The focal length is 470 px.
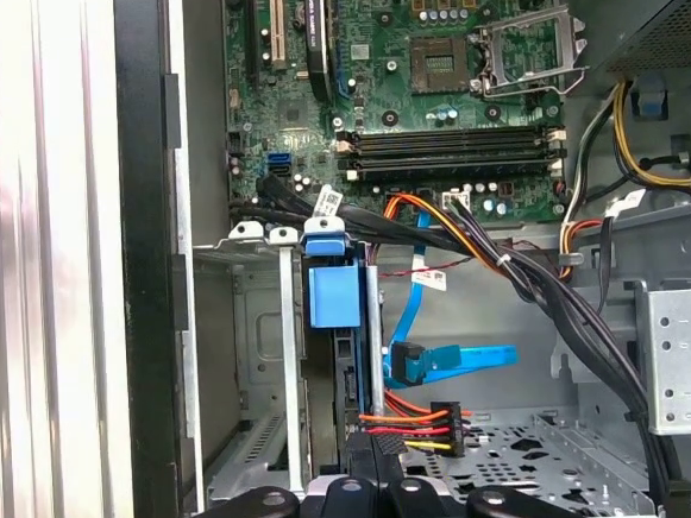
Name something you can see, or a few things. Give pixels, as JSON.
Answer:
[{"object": "red-orange-yellow power plug", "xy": [410, 417]}]

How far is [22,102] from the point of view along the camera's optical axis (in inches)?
14.86

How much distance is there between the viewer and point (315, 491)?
11.2cm

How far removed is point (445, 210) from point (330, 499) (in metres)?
0.247

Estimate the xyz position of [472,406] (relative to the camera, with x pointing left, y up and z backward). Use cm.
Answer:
(-9.7, -11.3, -35.8)

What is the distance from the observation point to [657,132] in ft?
1.174

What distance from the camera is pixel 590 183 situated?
0.355 meters

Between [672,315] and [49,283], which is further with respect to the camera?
[49,283]

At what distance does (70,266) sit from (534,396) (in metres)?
0.377

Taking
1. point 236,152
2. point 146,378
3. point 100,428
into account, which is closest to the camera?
point 146,378

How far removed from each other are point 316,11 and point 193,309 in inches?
7.77

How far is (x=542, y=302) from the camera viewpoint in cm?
27.8

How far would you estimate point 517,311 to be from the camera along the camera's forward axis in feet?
1.184

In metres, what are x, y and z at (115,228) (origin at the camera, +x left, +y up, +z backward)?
(0.182, 0.024, -0.373)

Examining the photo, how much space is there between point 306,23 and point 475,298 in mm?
225

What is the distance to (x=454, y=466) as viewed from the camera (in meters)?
0.279

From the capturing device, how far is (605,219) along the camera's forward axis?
0.280 m

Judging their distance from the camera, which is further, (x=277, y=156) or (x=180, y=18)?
(x=277, y=156)
